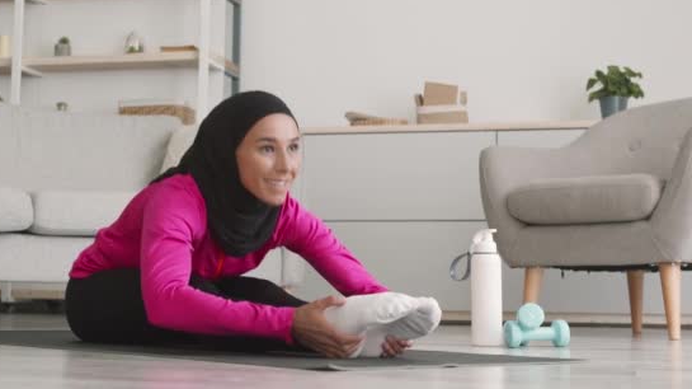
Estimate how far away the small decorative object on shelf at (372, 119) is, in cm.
505.5
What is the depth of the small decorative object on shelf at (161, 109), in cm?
551.2
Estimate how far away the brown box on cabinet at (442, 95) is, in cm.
505.1
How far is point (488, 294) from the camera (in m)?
2.850
